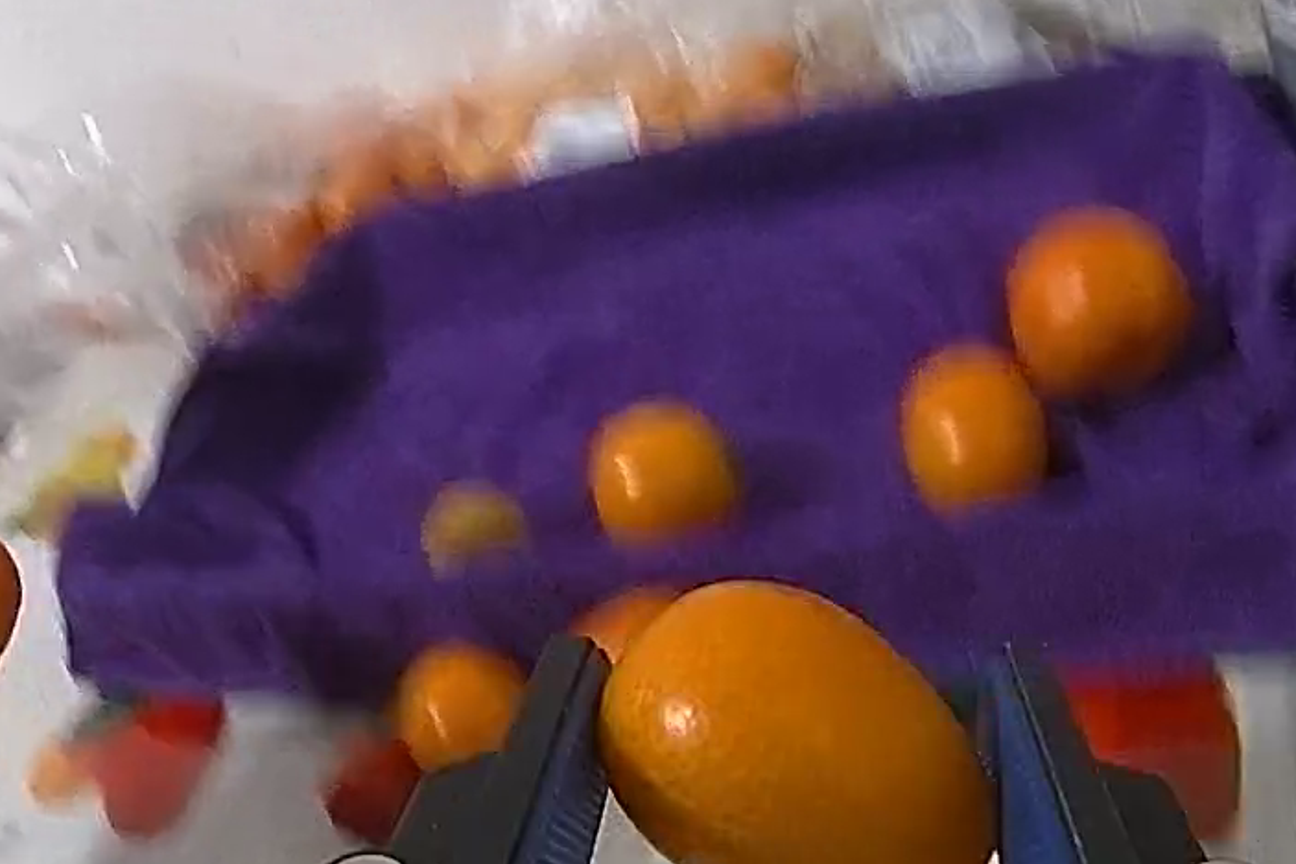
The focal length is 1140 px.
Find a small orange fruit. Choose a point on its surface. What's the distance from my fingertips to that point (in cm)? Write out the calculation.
Where the fingertips would meet: at (807, 698), depth ≈ 12.9 cm
Small orange fruit: at (1097, 282), depth ≈ 25.0 cm
Ahead = object depth - fingertip depth = 25.0 - 12.9 = 12.1 cm
Right of the fingertips ≈ 6.7 cm
Down from the fingertips ≈ -6.0 cm
Distance = sqrt(ahead^2 + right^2 + down^2) = sqrt(12.1^2 + 6.7^2 + (-6.0)^2) = 15.1 cm
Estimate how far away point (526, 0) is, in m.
0.503
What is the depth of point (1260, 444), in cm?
23.3
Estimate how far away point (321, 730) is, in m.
0.260
